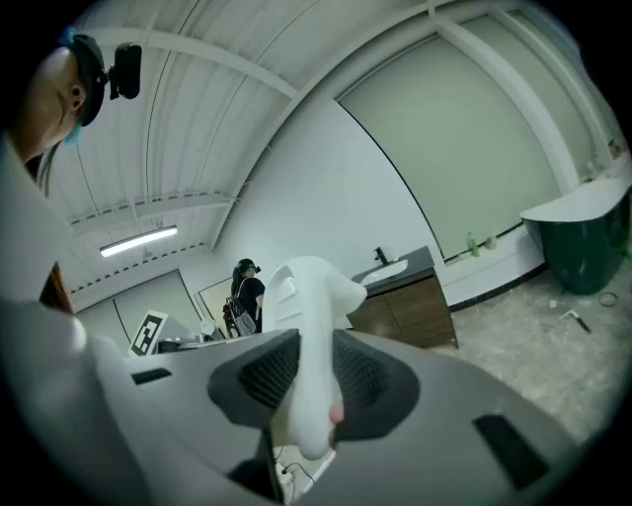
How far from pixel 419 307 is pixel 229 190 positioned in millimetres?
2839

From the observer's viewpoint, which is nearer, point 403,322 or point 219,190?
point 403,322

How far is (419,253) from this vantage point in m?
1.056

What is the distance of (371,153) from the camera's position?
1139mm

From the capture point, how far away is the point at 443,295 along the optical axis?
77.0cm

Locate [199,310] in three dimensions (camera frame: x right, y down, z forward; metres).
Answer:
(-2.497, 1.226, 2.593)

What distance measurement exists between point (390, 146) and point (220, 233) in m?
3.576

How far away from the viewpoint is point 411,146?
1.053 m

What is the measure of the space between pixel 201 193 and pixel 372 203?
2395 millimetres

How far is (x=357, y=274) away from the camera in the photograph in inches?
61.03

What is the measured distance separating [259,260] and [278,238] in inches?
27.68

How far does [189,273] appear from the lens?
2.740 meters

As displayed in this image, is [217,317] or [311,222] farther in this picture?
[217,317]

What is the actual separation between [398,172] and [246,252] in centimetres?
264.8

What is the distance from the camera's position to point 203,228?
2.690 m

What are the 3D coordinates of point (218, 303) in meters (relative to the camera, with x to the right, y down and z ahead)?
(-2.086, 1.074, 2.752)

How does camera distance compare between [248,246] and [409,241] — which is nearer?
[409,241]

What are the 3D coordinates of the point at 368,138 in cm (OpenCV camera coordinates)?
(46.6, -103.0, 110.8)

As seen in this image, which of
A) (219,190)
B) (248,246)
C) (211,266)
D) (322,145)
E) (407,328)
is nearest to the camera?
(407,328)

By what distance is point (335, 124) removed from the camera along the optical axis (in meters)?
1.206

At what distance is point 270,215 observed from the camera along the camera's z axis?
202.9 centimetres

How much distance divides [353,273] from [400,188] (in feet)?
3.126

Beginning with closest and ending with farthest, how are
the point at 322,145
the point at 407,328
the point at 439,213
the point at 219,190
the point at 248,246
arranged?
the point at 407,328
the point at 439,213
the point at 322,145
the point at 219,190
the point at 248,246
